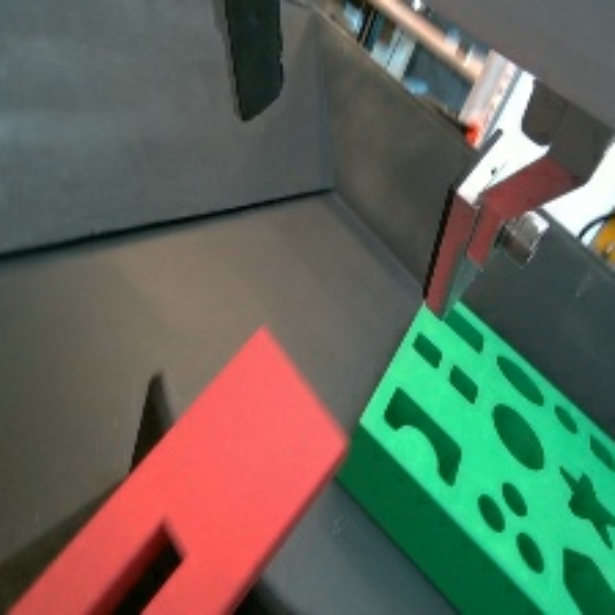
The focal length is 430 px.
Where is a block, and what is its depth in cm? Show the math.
Pixel: (210, 503)
Edge pixels: (138, 469), (256, 572)
Apparent span = sqrt((256 - 138)^2 + (572 - 469)^2) = 157 px
Real span ≈ 6.4 cm
Distance from the camera = focal length * real span / apparent span = 430 * 6.4 / 157 = 17.5 cm
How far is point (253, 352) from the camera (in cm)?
21.5
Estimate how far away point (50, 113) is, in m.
0.35
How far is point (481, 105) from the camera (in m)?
0.60
